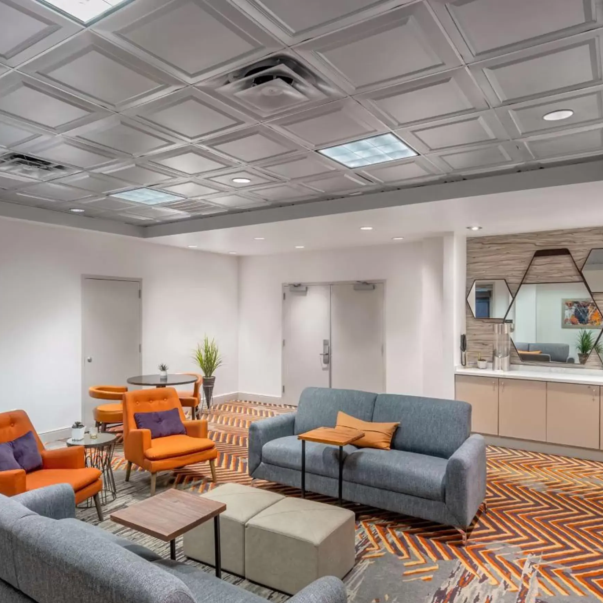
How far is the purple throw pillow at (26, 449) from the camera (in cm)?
393.6
